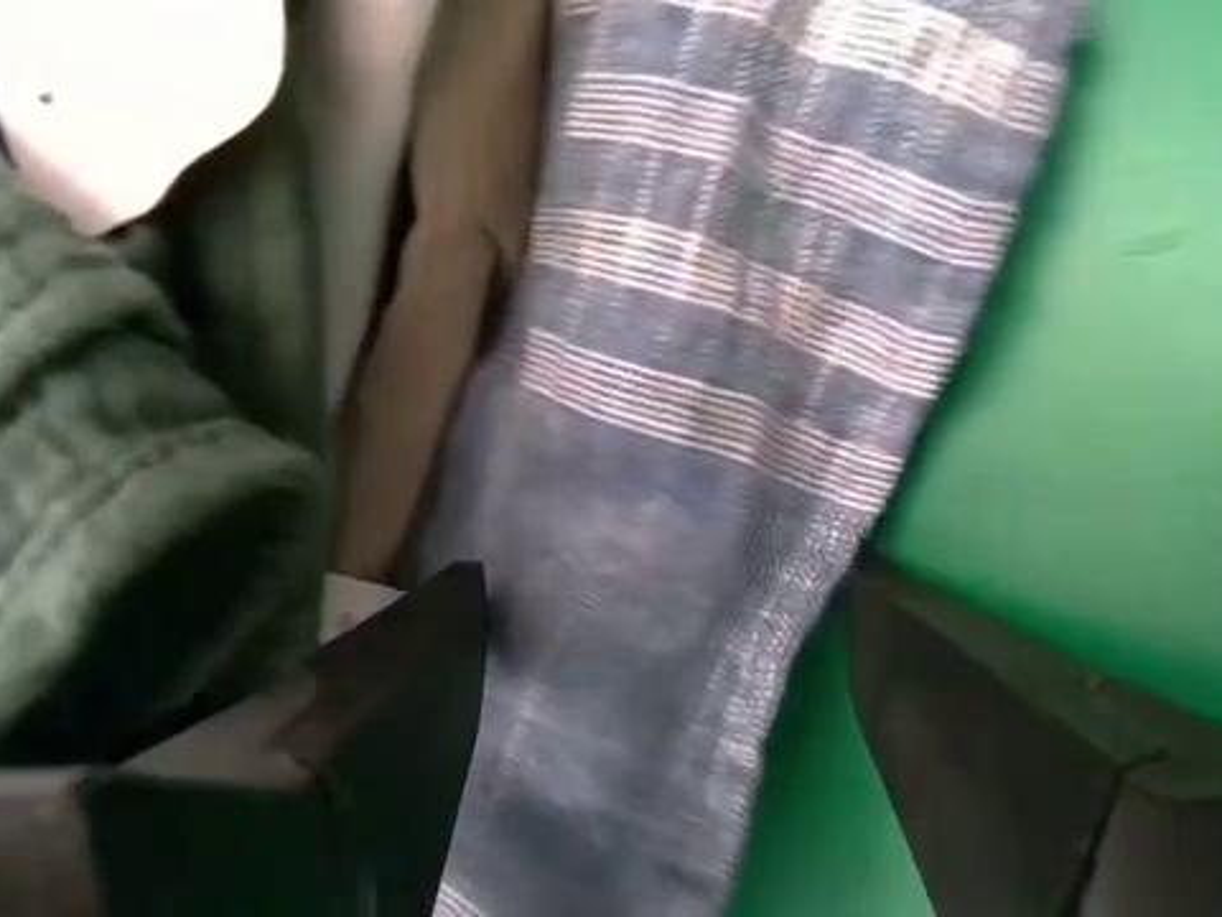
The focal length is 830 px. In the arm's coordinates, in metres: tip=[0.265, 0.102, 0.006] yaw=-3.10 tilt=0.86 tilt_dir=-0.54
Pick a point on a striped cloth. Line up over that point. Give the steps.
Striped cloth: at (663, 635)
Spot straight below the gripper: (675, 598)
Error right in the image ≈ 0.002 m
Error up in the image ≈ -0.004 m
Image right, in the arm's axes = (cos(yaw), sin(yaw)) = (cos(-3.10), sin(-3.10)) = (-0.999, -0.042)
Image up, in the arm's axes = (-sin(yaw), cos(yaw)) = (0.042, -0.999)
Move = error right × image right + error up × image up = 0.002 × (-0.999, -0.042) + (-0.004) × (0.042, -0.999) = (-0.002, 0.004) m
Target = tip + move = (0.265, 0.102) + (-0.002, 0.004) = (0.263, 0.106) m
Distance to move = √((-0.002)² + 0.004²) = 0.004 m
Lined up before moving (within 0.02 m)? 0.004 < 0.02, so yes
